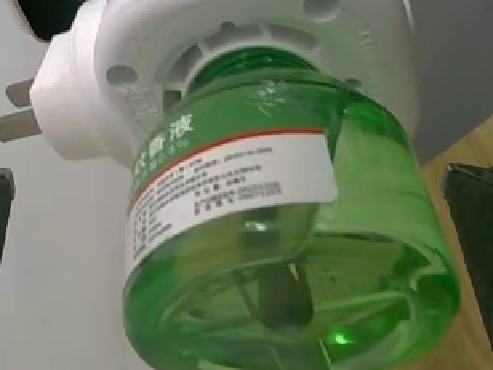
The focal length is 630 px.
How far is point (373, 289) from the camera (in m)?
0.087
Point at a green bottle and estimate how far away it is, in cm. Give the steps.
Pixel: (292, 271)
Edges: (130, 221), (437, 221)
Size in the image = 437 − 130 = 307 px
True size ≈ 4.2 cm
Depth = focal length × true size / size in the image = 630 × 4.2 / 307 = 8.6 cm
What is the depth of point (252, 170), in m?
0.079
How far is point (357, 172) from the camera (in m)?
0.083
